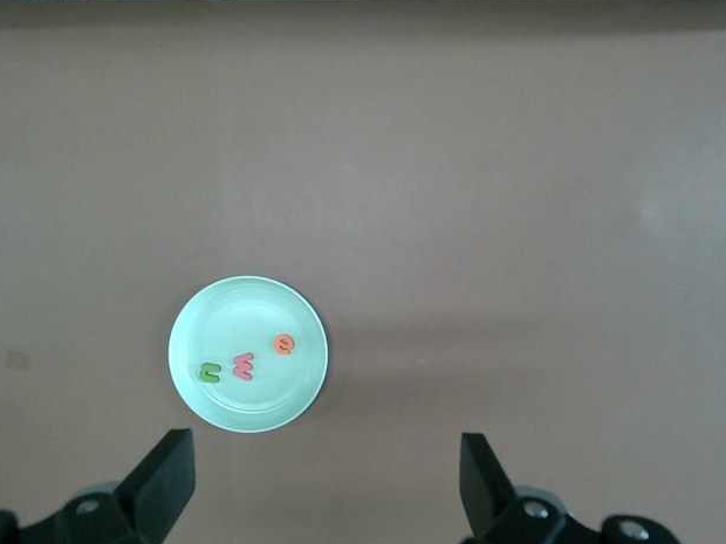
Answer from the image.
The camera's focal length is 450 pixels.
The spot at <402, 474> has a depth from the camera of 592 mm.
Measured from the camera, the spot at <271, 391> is 583 mm away.
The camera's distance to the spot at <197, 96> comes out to 577 mm.
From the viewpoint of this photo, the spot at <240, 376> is 581 mm away.
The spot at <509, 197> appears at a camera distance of 587 mm.
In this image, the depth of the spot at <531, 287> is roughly 590 mm.
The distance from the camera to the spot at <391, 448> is 591 mm.
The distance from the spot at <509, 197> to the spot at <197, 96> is 421 mm.
